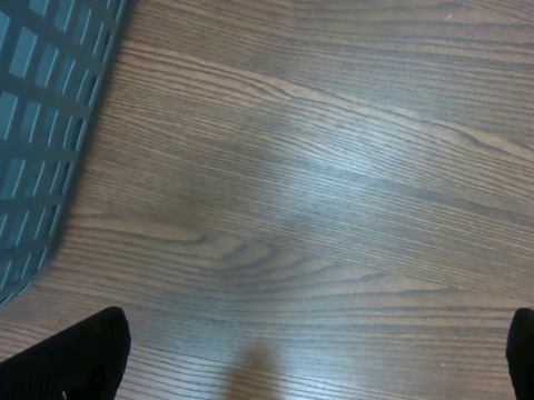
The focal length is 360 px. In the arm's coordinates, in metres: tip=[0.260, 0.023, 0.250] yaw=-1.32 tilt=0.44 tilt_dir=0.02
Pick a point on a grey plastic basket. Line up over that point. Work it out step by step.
Grey plastic basket: pixel (38, 46)
Going straight down, the gripper lands at: (283, 229)
Gap right in the image ≈ -0.141 m
Gap up in the image ≈ 0.117 m
Image right, in the arm's axes = (cos(yaw), sin(yaw)) = (cos(-1.32), sin(-1.32)) = (0.248, -0.969)
Image up, in the arm's axes = (-sin(yaw), cos(yaw)) = (0.969, 0.248)
Move = gap right × image right + gap up × image up = -0.141 × (0.248, -0.969) + 0.117 × (0.969, 0.248) = (0.078, 0.166) m
Goal = tip + move = (0.260, 0.023) + (0.078, 0.166) = (0.338, 0.189) m
Distance to move = √(0.078² + 0.166²) = 0.183 m
Lined up before the move (within 0.02 m)? 0.183 ≥ 0.02, so no
